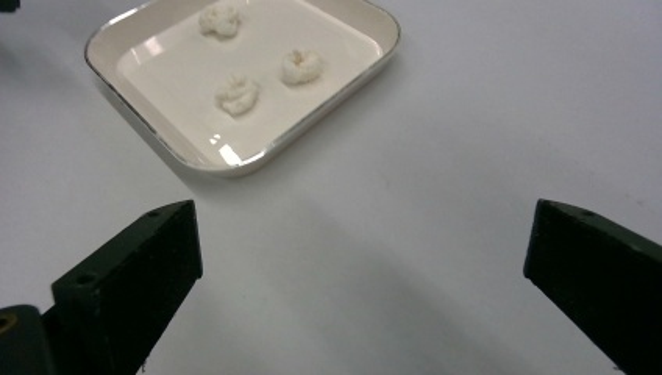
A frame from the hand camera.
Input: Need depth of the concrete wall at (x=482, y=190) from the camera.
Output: I don't see any concrete wall in this image.
Input: Work out how far the tray at (x=180, y=71) is from the camera's viewpoint.
Output: about 21.1 centimeters
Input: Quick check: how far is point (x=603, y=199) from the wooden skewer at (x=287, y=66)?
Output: I don't see any wooden skewer in this image.
